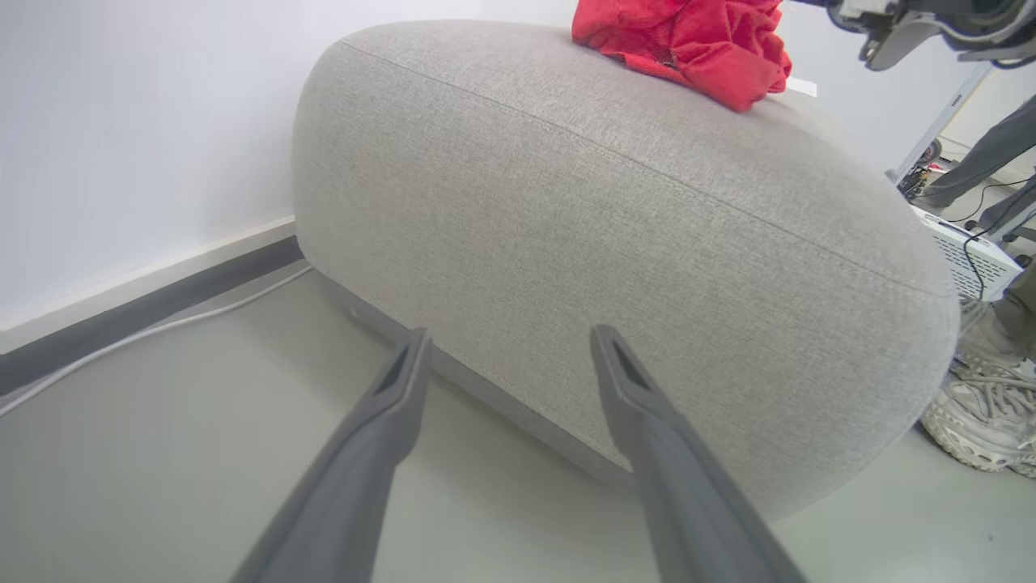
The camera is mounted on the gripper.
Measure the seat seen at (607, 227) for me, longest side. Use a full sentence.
Judging from the image, the seat seen at (607, 227) is about 489 millimeters long.
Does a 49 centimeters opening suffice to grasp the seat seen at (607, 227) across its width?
yes
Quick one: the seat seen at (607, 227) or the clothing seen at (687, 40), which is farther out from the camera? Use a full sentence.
Ranking the clothing seen at (687, 40) and the seat seen at (607, 227) by depth, the farther comes out as the clothing.
